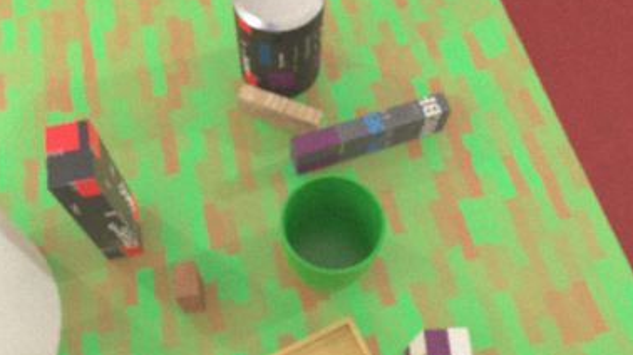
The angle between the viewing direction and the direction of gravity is 25 deg.
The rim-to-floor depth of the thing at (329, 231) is 6.8 centimetres.
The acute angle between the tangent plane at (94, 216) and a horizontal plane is 90 deg.
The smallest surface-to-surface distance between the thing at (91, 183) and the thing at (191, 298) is 4.3 centimetres.
